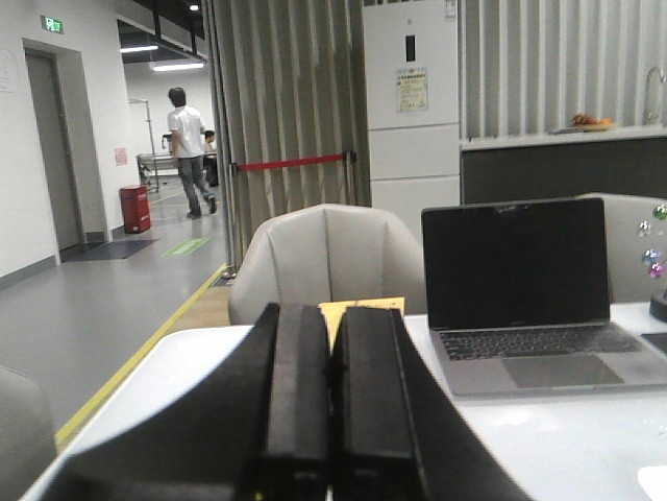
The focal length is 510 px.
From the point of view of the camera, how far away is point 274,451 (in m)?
0.073

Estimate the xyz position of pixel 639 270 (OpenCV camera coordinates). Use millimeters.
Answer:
(653, 93, 1104)

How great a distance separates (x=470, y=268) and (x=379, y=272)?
380 mm

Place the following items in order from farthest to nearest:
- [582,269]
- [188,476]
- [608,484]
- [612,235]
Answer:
1. [612,235]
2. [582,269]
3. [608,484]
4. [188,476]

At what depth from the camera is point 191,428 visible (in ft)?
0.240

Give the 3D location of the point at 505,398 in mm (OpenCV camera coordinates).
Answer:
(220, 219, 660)

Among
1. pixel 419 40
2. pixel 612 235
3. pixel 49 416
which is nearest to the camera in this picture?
pixel 49 416

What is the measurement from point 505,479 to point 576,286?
875mm

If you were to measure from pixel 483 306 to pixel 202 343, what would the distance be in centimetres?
48.6

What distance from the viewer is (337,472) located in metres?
0.072

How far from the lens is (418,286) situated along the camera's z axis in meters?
1.138

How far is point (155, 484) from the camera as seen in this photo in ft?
0.200

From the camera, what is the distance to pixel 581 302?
855mm

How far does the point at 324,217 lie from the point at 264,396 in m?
1.193

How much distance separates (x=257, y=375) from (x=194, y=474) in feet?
0.082

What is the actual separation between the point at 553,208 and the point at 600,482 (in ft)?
1.513

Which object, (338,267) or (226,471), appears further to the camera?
(338,267)

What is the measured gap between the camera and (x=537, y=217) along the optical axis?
85.2 cm

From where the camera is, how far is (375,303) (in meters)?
0.849

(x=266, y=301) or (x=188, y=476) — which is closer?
(x=188, y=476)

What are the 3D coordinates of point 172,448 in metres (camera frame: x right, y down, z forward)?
(-0.021, 0.029, 0.068)

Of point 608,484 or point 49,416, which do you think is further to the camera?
point 49,416

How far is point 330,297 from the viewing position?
1247 mm
